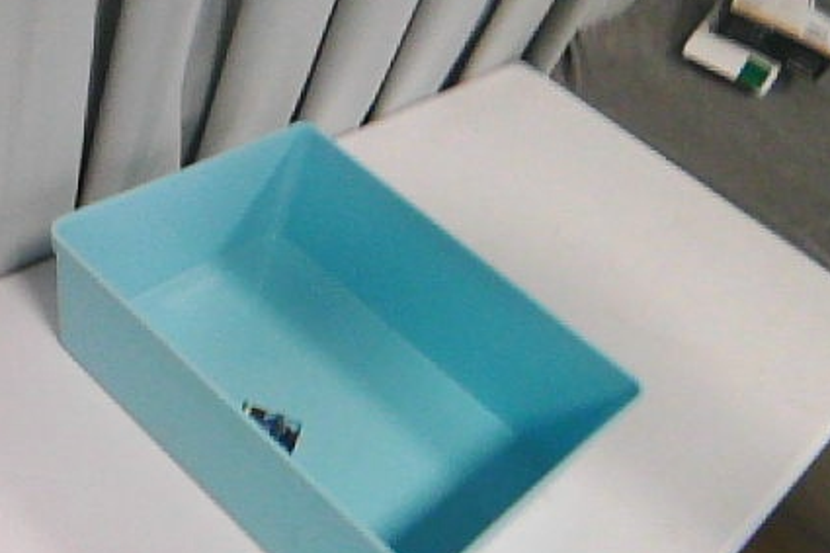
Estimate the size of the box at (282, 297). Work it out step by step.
Physical size ≈ 32.0 cm
Endpoints: (164, 178), (501, 518)
Size in pixels = sqrt((501 - 164)^2 + (518 - 178)^2) = 479 px
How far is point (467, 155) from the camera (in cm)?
93.2
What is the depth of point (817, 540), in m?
1.860
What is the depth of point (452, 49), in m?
0.942
